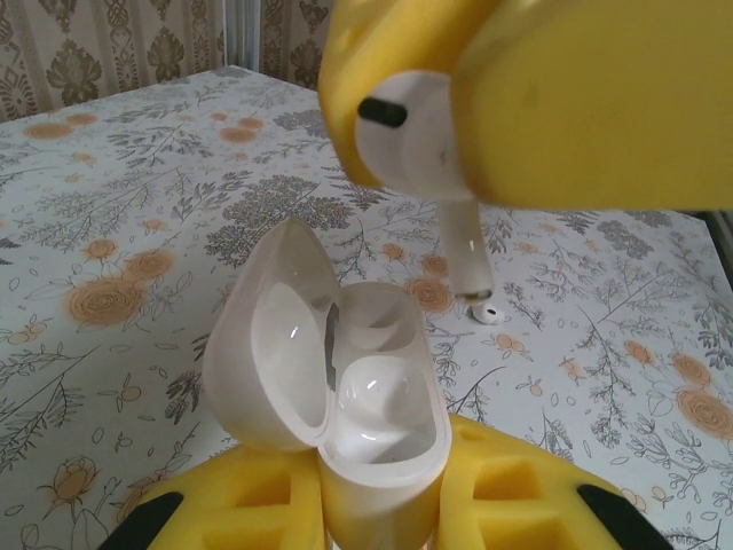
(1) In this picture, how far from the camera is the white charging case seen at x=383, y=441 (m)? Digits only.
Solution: 0.072
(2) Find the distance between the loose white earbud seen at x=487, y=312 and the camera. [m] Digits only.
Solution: 0.320
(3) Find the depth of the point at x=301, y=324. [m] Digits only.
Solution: 0.080
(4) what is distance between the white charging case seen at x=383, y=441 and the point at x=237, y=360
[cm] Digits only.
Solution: 2.9
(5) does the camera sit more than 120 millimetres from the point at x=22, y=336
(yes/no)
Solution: Yes
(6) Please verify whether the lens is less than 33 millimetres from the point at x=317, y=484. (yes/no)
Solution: No
